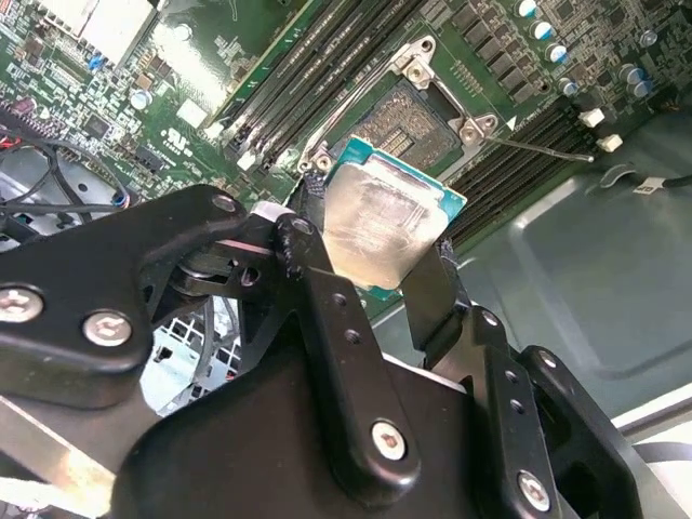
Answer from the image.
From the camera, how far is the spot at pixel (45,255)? Approx. 66 millimeters
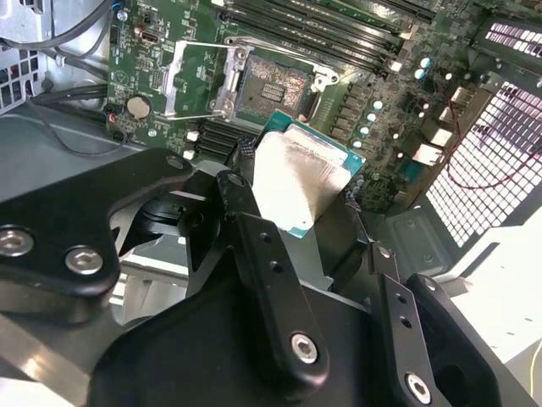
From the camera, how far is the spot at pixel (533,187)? Approx. 208 millimeters
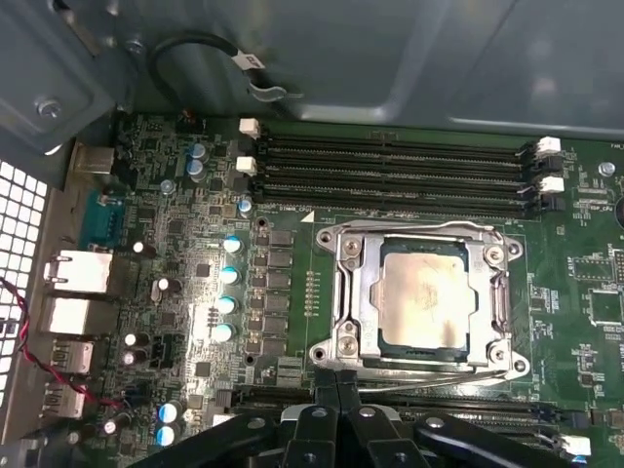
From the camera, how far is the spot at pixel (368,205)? Approx. 195 millimeters
